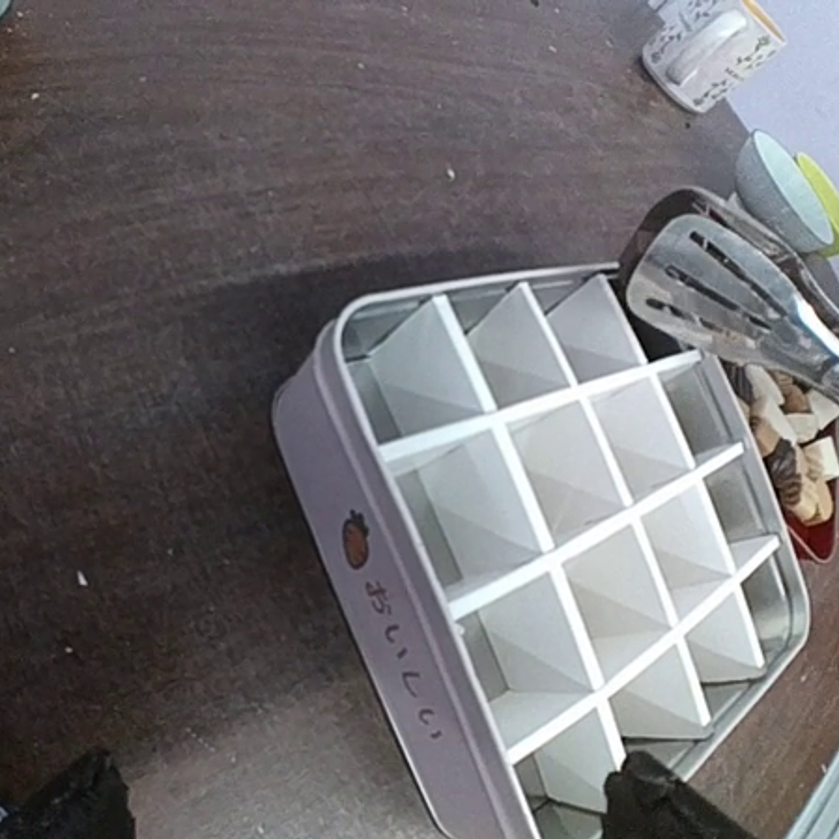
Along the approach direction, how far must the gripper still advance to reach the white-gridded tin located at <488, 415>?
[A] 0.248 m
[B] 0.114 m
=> [B] 0.114 m
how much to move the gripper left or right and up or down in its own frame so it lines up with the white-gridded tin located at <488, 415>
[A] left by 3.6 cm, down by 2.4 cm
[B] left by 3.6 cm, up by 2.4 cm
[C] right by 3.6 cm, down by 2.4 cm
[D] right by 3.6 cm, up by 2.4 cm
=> [D] right by 3.6 cm, up by 2.4 cm
